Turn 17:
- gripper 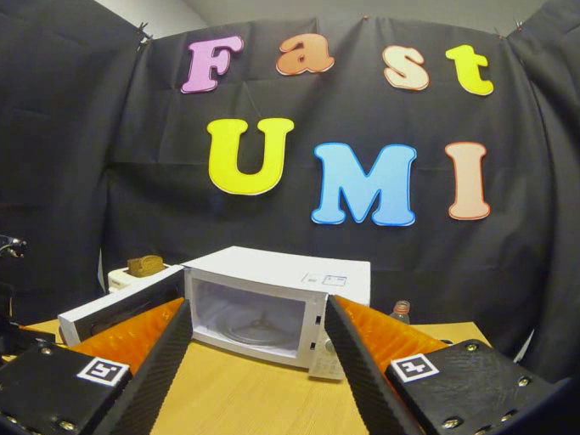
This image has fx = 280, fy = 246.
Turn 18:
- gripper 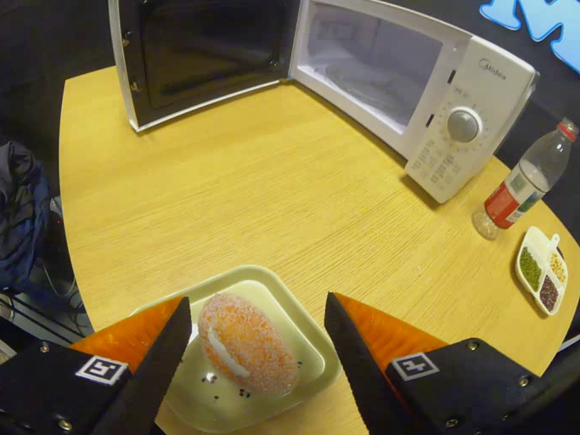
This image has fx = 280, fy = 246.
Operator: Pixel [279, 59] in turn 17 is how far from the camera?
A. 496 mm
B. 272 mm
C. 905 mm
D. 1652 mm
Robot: C
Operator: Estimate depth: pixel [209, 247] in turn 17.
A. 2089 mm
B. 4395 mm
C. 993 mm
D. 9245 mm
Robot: C
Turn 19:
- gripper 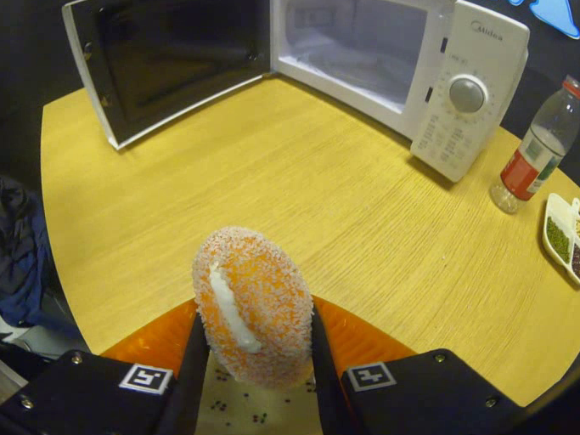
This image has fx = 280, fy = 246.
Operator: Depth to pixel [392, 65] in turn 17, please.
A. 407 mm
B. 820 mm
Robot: B
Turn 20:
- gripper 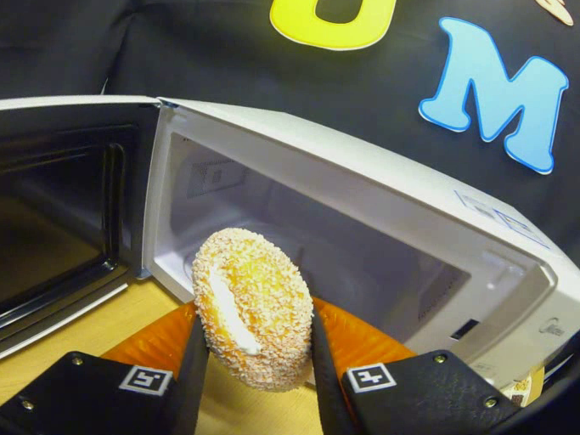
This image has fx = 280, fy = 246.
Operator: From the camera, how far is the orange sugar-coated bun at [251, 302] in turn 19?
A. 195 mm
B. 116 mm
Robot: B
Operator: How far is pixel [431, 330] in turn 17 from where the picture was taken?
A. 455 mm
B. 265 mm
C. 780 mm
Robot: C
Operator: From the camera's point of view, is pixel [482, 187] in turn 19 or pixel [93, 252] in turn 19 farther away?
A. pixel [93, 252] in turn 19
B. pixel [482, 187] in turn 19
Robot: B
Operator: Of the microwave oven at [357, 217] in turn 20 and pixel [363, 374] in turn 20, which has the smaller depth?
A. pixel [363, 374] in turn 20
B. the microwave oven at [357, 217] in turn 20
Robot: A
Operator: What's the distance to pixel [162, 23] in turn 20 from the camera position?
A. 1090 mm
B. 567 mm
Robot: B
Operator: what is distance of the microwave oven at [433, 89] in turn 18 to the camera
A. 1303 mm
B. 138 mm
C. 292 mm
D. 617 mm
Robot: C
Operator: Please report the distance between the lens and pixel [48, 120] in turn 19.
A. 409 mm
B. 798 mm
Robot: A
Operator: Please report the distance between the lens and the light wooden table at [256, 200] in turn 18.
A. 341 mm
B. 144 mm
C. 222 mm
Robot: A
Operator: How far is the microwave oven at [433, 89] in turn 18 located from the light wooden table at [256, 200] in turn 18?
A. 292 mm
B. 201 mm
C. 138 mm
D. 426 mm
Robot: A
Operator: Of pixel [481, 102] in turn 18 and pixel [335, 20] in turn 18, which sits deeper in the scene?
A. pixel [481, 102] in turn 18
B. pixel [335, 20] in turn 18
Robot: B
